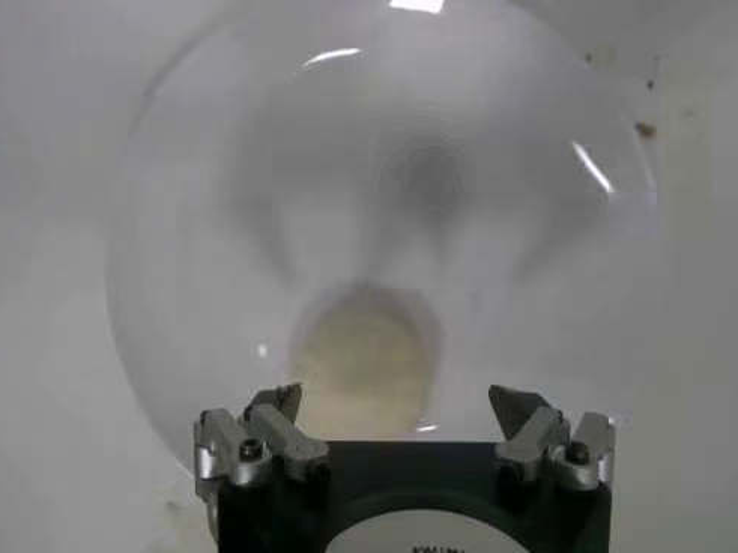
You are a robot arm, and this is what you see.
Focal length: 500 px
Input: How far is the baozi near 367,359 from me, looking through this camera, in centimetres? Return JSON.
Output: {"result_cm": 29.2}
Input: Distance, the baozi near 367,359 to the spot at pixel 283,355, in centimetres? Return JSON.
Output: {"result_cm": 4.9}
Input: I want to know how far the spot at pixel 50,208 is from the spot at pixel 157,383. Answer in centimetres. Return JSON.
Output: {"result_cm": 11.7}
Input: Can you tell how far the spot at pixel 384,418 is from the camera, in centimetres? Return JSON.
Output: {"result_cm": 29.2}
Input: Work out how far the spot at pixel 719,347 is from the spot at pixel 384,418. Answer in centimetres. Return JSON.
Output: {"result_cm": 22.0}
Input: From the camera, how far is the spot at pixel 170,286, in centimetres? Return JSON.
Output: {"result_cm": 28.0}
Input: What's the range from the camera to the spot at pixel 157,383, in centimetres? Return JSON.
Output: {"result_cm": 28.1}
